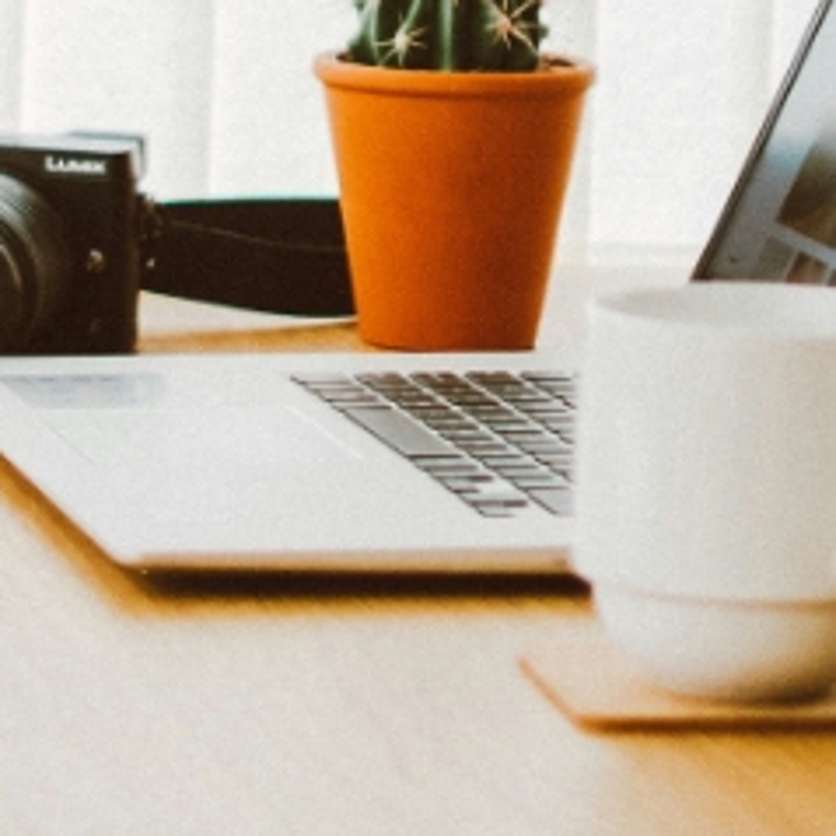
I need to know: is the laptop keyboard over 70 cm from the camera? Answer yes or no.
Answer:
yes
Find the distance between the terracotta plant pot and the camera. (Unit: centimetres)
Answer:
about 139.8 cm
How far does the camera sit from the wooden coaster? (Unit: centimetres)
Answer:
about 102.7 cm
